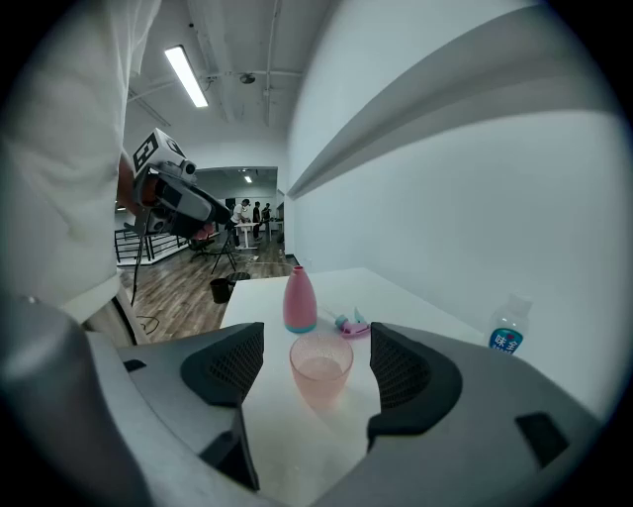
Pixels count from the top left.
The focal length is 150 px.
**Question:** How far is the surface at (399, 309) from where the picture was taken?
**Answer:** Maybe 40.1 centimetres.

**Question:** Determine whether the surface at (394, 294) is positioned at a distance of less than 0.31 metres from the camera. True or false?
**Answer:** false

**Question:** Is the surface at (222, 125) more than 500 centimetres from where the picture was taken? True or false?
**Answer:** false

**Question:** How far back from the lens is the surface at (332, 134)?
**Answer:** 77.0 centimetres.

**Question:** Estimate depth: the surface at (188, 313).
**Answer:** It's 143.4 centimetres away.

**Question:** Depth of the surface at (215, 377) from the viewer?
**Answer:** 4.4 centimetres or so.

